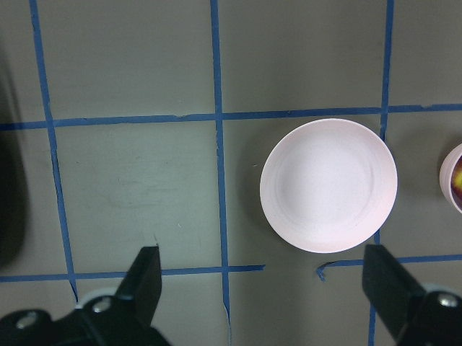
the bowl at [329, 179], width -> 19.6 centimetres
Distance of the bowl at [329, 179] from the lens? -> 50.1 centimetres
